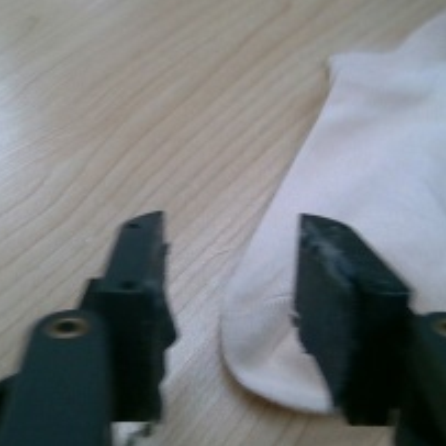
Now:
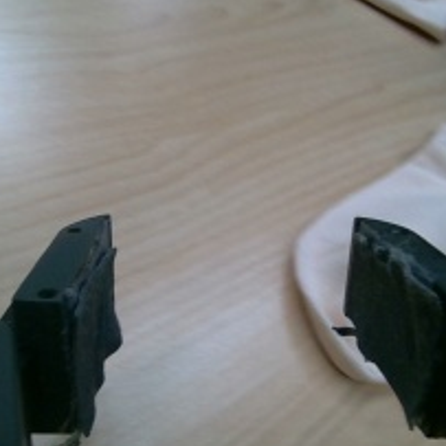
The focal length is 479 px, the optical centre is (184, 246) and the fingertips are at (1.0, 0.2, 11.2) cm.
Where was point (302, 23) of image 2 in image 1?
out of view
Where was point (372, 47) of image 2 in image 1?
out of view
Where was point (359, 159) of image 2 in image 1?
[276, 102]
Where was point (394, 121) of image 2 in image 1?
[309, 41]
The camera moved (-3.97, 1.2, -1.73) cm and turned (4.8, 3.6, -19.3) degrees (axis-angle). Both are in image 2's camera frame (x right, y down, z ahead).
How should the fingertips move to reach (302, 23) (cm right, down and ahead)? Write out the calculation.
In image 1: out of view, so can't triangulate
Estimated depth: about 30.3 cm
Right of the camera: about 7.5 cm
Down from the camera: about -14.3 cm
Offset = (right, down, depth) - fingertips = (7.5, -14.3, 30.3) - (1.0, 0.2, 11.2) = (6.5, -14.5, 19.1) cm
Between the fingers? no
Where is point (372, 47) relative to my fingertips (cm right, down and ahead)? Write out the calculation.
In image 1: out of view, so can't triangulate
Estimated depth: about 30.4 cm
Right of the camera: about 12.0 cm
Down from the camera: about -12.8 cm
Offset = (right, down, depth) - fingertips = (12.0, -12.8, 30.4) - (1.0, 0.2, 11.2) = (11.0, -13.0, 19.2) cm
Between the fingers? no
